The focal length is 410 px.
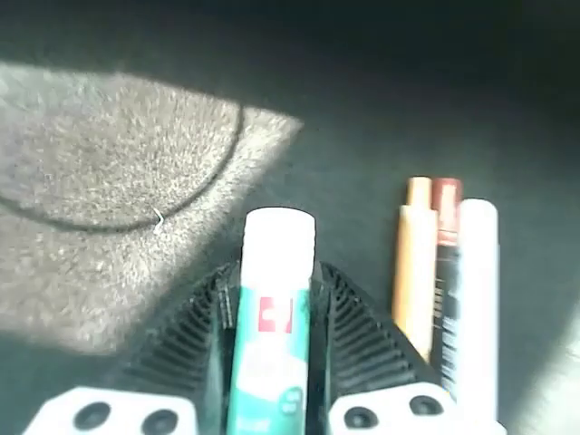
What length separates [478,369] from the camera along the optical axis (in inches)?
5.96

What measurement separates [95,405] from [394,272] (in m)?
0.12

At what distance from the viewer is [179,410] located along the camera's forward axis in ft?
0.24

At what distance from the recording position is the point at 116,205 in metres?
0.16

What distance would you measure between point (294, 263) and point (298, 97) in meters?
0.09

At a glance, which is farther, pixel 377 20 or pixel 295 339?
pixel 377 20

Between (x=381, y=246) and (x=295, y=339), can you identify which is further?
(x=381, y=246)

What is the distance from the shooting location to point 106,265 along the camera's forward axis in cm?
15.6

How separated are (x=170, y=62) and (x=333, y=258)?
10.6cm

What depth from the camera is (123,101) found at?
16.7 cm

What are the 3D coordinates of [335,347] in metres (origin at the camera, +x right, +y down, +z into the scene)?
(0.012, 0.031, 0.095)

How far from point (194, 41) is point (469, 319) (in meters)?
0.16

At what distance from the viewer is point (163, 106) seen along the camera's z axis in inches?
6.64

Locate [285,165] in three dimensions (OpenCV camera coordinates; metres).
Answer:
(0.000, -0.019, 0.171)

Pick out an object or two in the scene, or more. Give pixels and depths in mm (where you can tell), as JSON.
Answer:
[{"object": "thin cable", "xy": [93, 227]}, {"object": "orange pen", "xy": [416, 263], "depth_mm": 158}, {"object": "glue stick", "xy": [273, 317], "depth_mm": 114}, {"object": "dark red pen", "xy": [446, 236], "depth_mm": 165}, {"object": "white pen", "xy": [478, 300], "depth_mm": 157}]

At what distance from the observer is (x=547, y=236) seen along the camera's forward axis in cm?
18.2

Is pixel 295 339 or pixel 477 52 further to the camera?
pixel 477 52

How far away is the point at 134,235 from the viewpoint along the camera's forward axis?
160 mm
